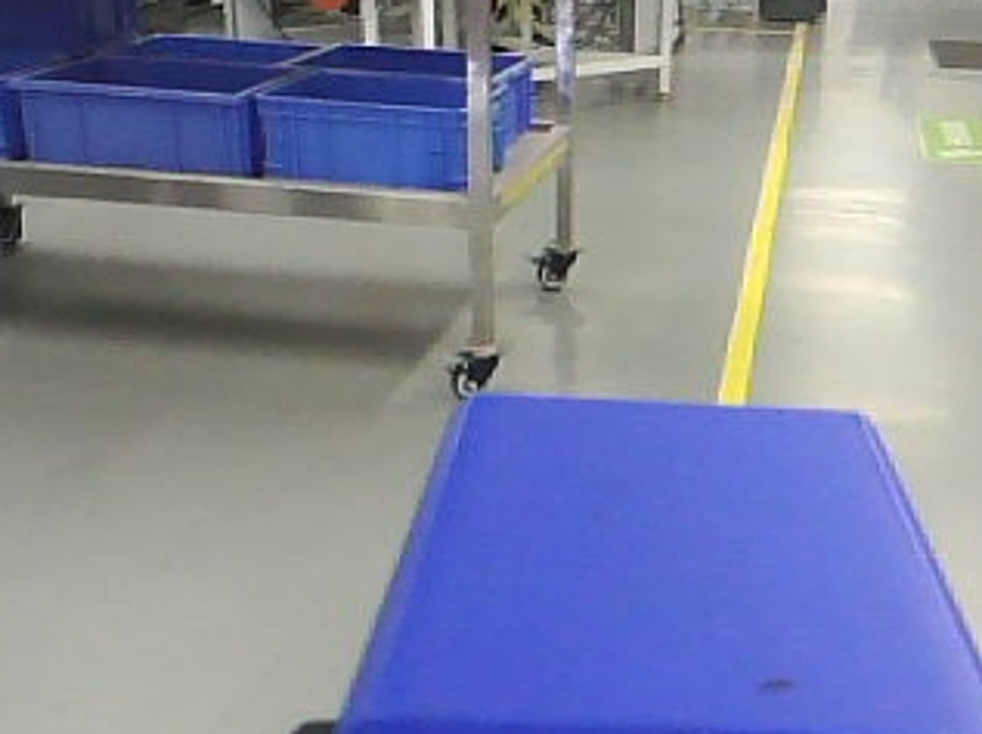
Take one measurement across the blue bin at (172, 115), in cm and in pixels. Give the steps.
Physical size ≈ 45.8 cm
Endpoints: (21, 105), (259, 121)
Apparent size = √((259 - 21)² + (121 - 105)²) = 239 px
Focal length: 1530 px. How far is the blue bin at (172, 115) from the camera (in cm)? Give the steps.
Distance = focal length × physical size / apparent size = 1530 × 45.8 / 239 = 293.2 cm
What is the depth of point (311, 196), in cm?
280.9
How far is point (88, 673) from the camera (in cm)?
199.9
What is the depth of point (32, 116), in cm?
289.6
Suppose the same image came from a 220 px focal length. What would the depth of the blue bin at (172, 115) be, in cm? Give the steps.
Distance = focal length × physical size / apparent size = 220 × 45.8 / 239 = 42.2 cm
